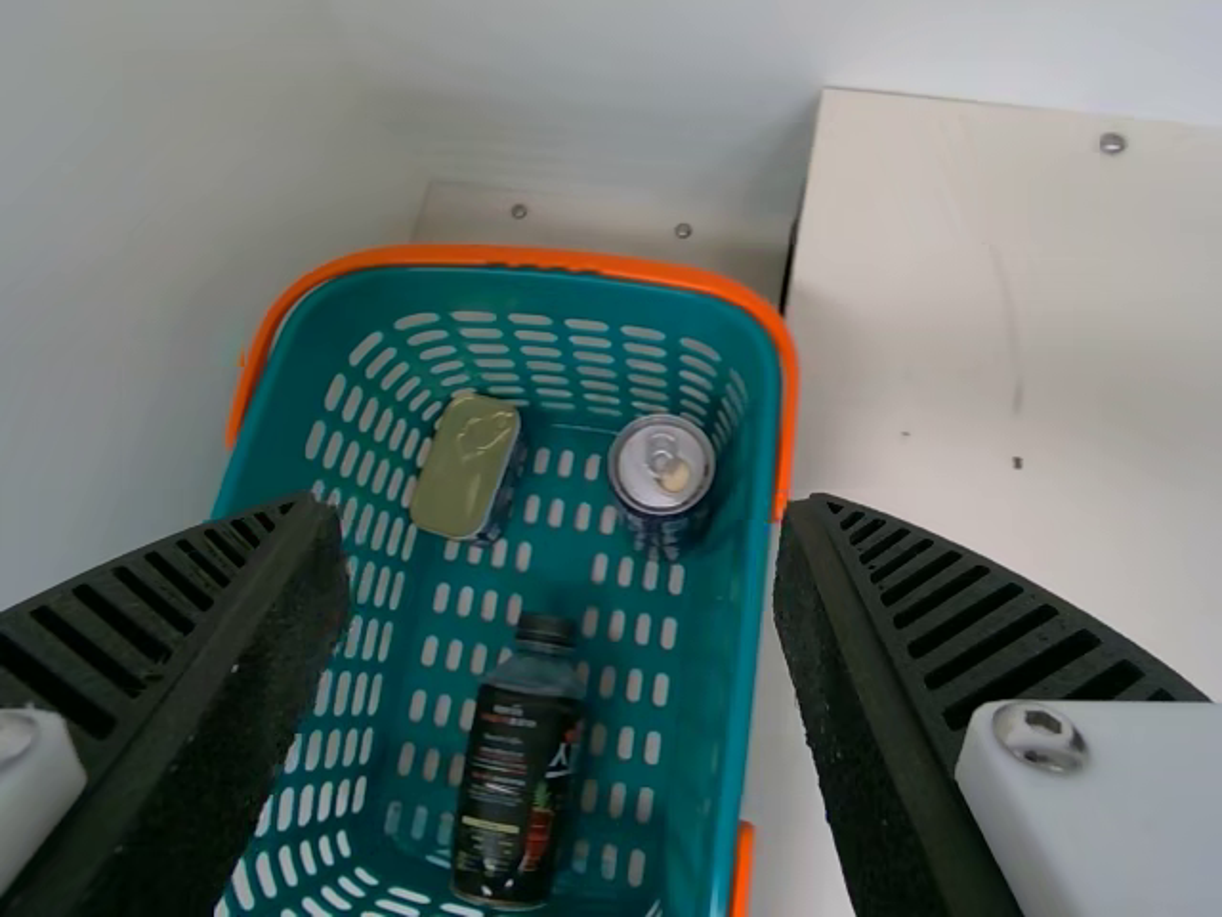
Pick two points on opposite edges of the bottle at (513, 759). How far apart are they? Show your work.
Actual span ~ 6.4 cm
Edges: (465, 750), (572, 771)
Span in the image = sqrt((572 - 465)**2 + (771 - 750)**2) = 109 px
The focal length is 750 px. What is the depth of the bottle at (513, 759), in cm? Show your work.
Distance from the camera = focal length * actual span / span in the image = 750 * 6.4 / 109 = 44.0 cm
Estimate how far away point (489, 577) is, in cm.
53.3
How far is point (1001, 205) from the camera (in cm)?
42.5
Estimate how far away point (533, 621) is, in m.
0.466
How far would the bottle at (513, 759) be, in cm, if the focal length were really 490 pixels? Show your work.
Distance from the camera = focal length * actual span / span in the image = 490 * 6.4 / 109 = 28.8 cm
